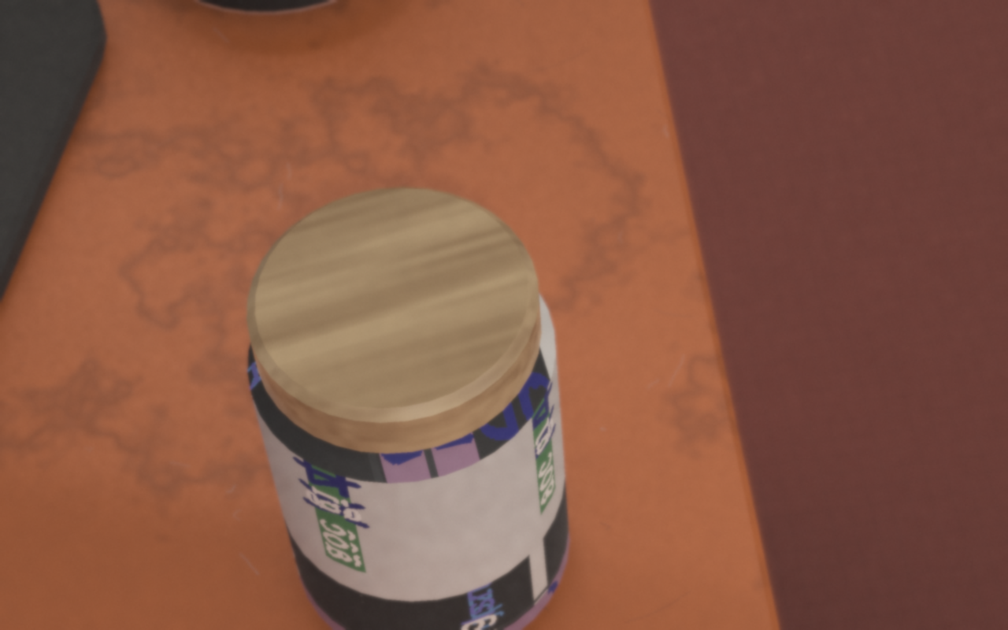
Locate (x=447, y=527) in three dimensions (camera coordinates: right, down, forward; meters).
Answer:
(-0.012, 0.044, 0.475)

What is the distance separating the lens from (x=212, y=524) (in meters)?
0.552

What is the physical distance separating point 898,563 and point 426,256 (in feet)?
2.728

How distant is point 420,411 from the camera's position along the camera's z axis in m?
0.446

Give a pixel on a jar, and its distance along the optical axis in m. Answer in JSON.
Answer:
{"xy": [411, 413], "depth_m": 0.446}

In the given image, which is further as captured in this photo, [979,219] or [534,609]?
[979,219]

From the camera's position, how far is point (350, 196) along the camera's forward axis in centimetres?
47.8

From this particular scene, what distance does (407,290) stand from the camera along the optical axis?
1.517 feet

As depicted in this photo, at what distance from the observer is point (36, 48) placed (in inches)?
25.02

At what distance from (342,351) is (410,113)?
0.600 ft

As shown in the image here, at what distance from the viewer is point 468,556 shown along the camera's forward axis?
487 mm

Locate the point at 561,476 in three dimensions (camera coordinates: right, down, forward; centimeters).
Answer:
(1.3, 3.5, 50.7)

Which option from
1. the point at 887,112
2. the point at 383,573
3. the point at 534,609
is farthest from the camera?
the point at 887,112

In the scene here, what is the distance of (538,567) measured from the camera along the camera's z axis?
511 mm

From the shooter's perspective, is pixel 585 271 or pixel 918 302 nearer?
pixel 585 271

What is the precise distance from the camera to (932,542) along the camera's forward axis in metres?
1.259

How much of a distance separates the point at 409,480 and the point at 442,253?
0.047 meters
